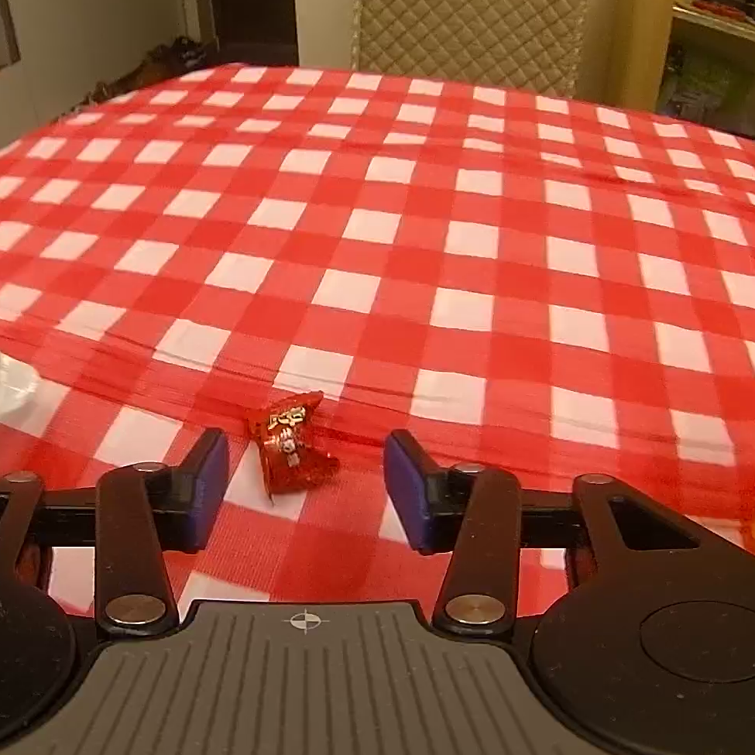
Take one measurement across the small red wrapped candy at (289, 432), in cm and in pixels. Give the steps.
True size ≈ 3.3 cm
Edge pixels: (282, 400), (303, 491)
Apparent size = √((303 - 282)² + (491 - 400)²) = 93 px
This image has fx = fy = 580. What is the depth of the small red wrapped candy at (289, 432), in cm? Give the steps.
Distance = focal length × true size / apparent size = 580 × 3.3 / 93 = 20.6 cm
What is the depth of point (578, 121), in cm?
41.2
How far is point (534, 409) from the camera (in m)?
0.21
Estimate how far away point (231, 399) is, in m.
0.22
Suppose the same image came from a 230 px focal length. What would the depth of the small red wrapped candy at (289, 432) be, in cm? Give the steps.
Distance = focal length × true size / apparent size = 230 × 3.3 / 93 = 8.2 cm
